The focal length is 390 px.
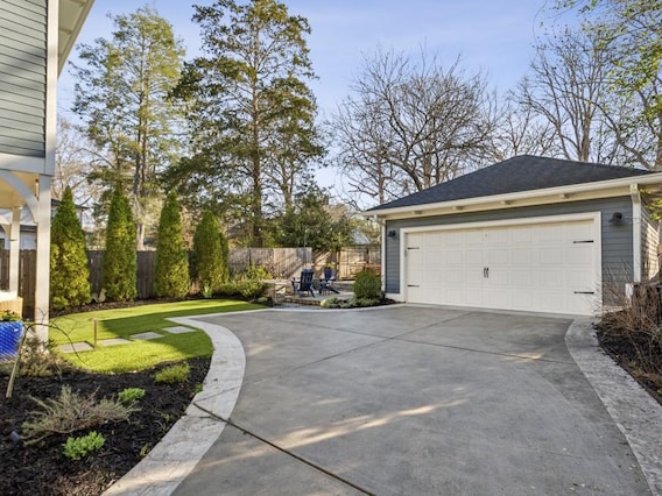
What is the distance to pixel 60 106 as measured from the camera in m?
18.9

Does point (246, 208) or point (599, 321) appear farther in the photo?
point (246, 208)

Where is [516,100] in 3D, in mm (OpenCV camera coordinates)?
(8332, -6613, 17311)

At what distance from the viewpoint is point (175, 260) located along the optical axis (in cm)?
1168

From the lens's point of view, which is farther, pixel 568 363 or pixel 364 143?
pixel 364 143

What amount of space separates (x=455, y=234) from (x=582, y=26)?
17.6 feet

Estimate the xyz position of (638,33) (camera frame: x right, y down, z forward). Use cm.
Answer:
(318, -223, 398)

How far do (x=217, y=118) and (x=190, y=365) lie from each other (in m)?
15.2

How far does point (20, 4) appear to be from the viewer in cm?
543

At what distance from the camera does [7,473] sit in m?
2.15

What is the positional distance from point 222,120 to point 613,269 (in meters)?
15.6

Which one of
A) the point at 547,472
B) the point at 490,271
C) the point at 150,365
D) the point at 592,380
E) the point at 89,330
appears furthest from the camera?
the point at 490,271

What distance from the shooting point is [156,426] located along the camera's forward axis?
2.82 metres

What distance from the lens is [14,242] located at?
850 centimetres

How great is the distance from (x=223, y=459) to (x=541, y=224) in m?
7.68

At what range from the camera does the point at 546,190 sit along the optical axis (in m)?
7.57

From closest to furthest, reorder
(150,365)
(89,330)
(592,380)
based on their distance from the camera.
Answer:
(592,380) → (150,365) → (89,330)

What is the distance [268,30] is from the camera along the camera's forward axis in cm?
1743

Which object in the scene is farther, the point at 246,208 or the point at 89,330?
the point at 246,208

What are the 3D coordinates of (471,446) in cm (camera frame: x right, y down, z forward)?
(91, 129, 251)

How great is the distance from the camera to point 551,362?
173 inches

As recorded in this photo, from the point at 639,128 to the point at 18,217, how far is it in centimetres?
1101

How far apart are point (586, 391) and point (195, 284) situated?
1117 cm
